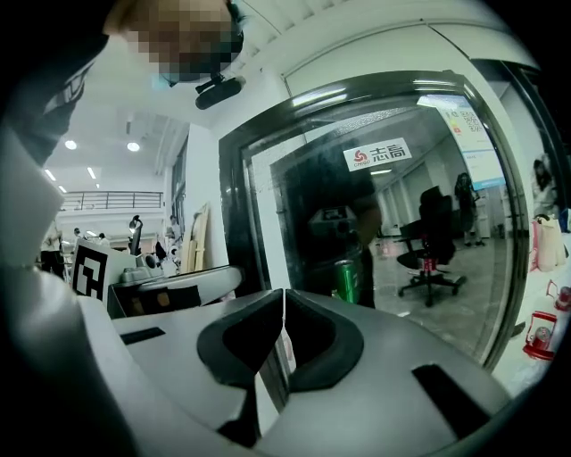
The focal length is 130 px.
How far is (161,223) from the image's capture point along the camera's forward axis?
4.514 metres

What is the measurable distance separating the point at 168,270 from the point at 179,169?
399.9 centimetres

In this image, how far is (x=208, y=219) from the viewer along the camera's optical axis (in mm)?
1548

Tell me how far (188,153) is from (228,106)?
145.9 cm

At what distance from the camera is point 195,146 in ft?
6.260

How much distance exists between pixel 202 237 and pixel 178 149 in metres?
4.927

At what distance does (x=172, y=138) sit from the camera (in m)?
3.292

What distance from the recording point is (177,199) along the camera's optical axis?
3755 mm

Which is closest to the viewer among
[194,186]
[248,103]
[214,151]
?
[248,103]

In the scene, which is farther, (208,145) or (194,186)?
(194,186)

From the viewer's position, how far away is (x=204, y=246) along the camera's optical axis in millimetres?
1624

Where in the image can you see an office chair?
(432, 246)

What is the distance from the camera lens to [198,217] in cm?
166.6

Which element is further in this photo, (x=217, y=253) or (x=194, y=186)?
(x=194, y=186)

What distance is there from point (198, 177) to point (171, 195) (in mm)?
4135

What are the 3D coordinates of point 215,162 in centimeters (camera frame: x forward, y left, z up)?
(146.1, 88.1, 79.9)

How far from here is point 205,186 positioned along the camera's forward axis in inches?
63.43

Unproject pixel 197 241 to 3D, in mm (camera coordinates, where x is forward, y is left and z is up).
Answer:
(1466, 1088, -186)
